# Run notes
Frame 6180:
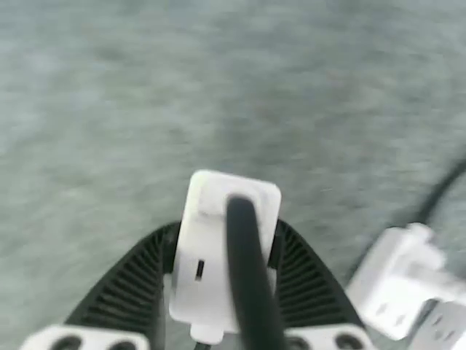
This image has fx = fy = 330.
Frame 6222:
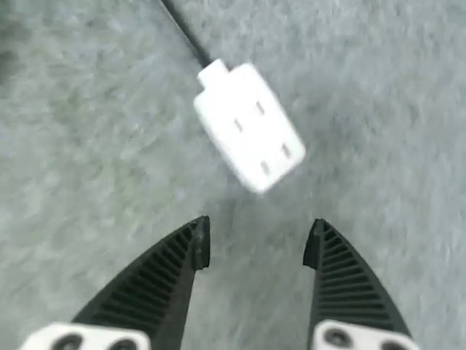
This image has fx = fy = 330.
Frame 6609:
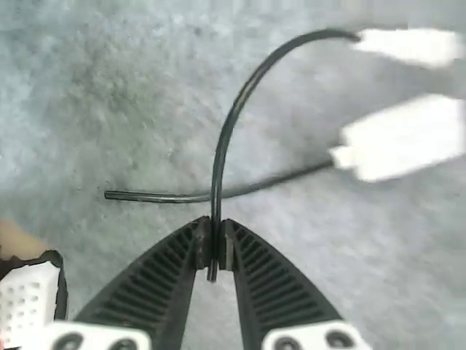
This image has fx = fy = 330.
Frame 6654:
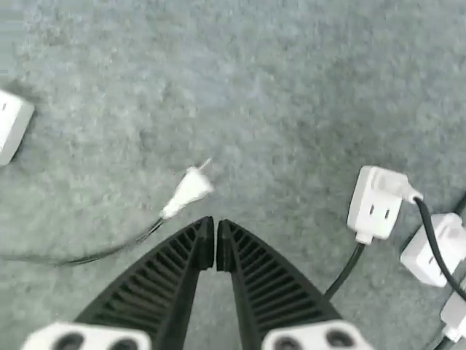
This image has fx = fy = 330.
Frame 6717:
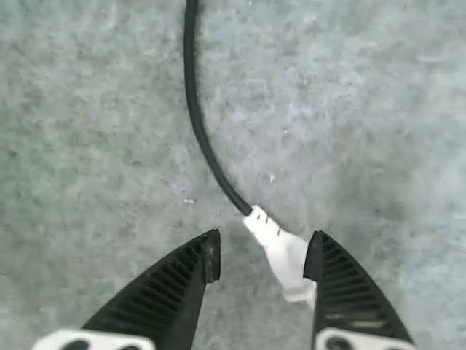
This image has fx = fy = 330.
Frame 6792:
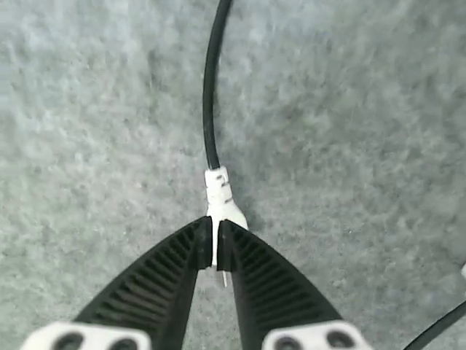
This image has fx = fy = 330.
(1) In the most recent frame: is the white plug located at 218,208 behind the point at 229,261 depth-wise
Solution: yes
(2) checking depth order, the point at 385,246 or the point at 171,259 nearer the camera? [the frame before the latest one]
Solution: the point at 171,259
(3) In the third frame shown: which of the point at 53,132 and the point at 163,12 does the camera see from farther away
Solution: the point at 53,132
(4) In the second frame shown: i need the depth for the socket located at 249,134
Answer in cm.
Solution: roughly 14.5 centimetres
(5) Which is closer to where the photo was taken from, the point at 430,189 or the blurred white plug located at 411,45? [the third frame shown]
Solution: the blurred white plug located at 411,45
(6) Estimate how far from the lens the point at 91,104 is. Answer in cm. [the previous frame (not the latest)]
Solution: roughly 11.9 centimetres
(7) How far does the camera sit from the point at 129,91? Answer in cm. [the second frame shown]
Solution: roughly 14.0 centimetres
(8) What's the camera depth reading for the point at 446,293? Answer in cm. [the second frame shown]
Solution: roughly 22.6 centimetres
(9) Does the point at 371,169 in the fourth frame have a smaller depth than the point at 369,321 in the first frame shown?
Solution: no
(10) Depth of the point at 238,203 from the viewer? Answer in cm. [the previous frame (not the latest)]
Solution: roughly 13.8 centimetres
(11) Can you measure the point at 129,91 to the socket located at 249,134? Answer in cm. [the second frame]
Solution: roughly 5.5 centimetres
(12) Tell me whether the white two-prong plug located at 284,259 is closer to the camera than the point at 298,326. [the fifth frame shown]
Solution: yes
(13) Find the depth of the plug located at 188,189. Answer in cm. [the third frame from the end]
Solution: roughly 25.2 centimetres
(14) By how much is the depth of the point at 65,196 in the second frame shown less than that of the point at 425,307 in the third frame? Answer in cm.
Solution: 8.6 centimetres
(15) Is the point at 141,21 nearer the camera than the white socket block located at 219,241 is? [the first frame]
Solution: no
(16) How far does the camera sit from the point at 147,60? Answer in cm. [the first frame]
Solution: roughly 15.9 centimetres
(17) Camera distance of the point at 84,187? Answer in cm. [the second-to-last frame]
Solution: roughly 13.4 centimetres
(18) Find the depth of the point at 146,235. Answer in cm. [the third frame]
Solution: roughly 20.0 centimetres
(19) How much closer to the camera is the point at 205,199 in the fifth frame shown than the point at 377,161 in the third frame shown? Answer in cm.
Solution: 3.8 centimetres
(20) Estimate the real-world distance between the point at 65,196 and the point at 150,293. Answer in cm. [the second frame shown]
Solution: roughly 7.1 centimetres
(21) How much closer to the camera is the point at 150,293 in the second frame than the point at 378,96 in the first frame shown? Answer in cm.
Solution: 8.0 centimetres
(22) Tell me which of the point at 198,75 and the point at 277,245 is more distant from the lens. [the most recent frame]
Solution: the point at 277,245
